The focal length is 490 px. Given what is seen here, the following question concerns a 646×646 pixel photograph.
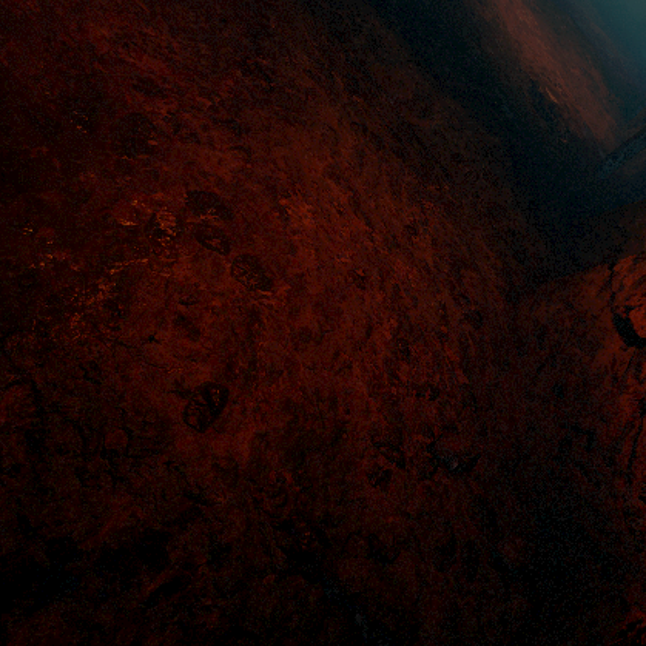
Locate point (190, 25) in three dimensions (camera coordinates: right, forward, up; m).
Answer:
(-0.81, 3.55, 1.87)

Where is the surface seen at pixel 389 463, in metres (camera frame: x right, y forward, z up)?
(0.35, 2.49, -0.74)

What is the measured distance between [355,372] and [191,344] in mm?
855

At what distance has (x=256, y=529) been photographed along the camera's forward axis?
1945 millimetres

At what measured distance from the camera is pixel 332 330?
8.68 ft

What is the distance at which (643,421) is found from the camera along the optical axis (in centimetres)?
256

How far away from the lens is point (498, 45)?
298 inches

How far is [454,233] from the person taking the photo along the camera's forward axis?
4050mm

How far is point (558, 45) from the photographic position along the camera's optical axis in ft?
34.1

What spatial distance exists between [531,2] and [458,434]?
11.3 meters

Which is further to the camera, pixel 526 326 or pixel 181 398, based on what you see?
pixel 526 326

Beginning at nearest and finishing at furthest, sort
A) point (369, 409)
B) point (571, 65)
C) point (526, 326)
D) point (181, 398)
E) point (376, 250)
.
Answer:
1. point (181, 398)
2. point (369, 409)
3. point (376, 250)
4. point (526, 326)
5. point (571, 65)

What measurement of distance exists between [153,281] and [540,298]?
287 cm

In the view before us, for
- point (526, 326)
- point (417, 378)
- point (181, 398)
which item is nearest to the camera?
point (181, 398)

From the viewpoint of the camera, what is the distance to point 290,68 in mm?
3980

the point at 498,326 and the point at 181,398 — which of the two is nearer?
the point at 181,398

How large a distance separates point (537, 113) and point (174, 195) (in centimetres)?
663

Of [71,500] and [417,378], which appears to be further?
[417,378]

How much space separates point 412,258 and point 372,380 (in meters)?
1.25

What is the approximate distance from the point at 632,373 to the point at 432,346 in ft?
4.25

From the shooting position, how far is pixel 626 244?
4487 millimetres

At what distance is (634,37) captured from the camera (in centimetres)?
2070

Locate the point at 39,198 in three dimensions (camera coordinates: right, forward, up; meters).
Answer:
(-1.14, 2.29, 0.49)
